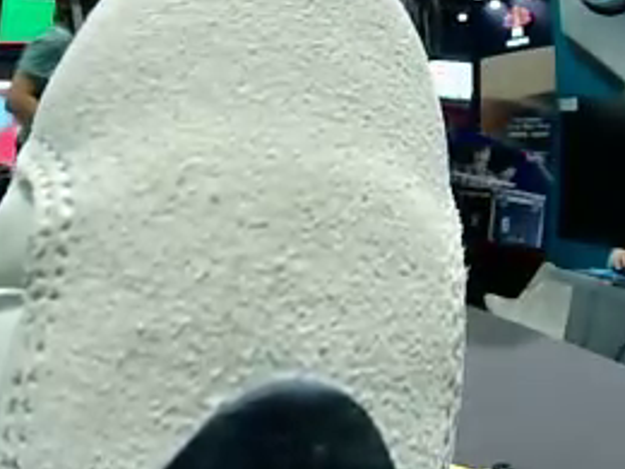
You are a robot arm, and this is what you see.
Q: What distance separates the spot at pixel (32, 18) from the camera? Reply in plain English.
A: The range from the camera to the spot at pixel (32, 18) is 401.5cm.
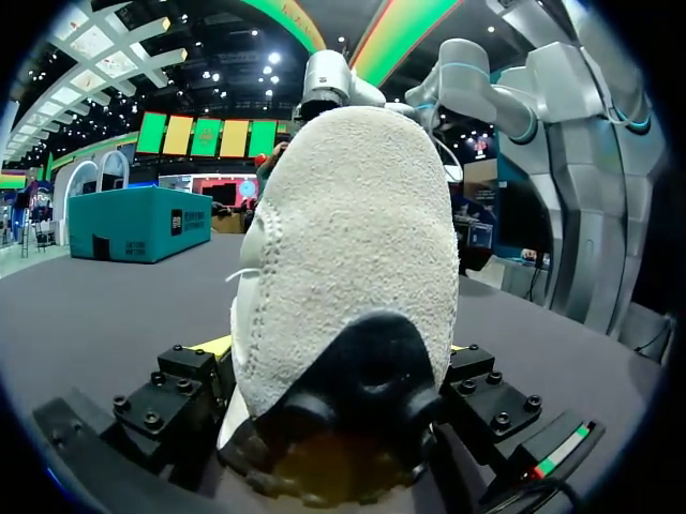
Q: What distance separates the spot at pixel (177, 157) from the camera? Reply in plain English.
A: The range from the camera to the spot at pixel (177, 157) is 398.7cm.
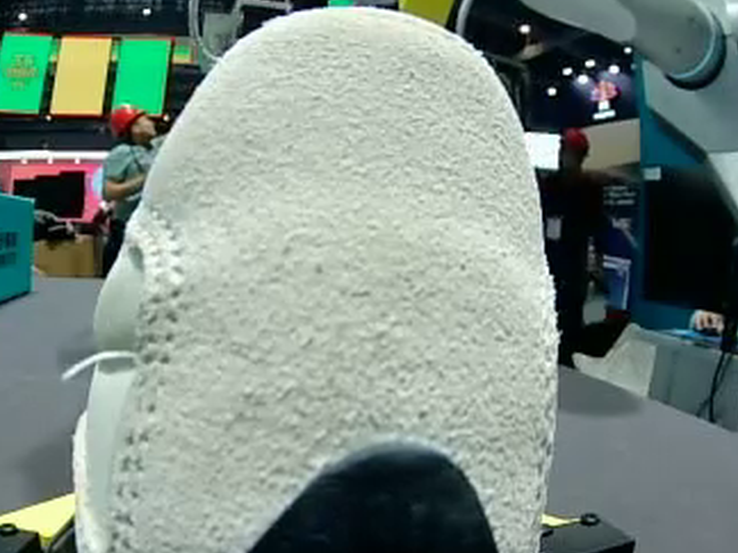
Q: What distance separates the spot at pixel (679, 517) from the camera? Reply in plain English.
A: The range from the camera to the spot at pixel (679, 517) is 15.9cm.
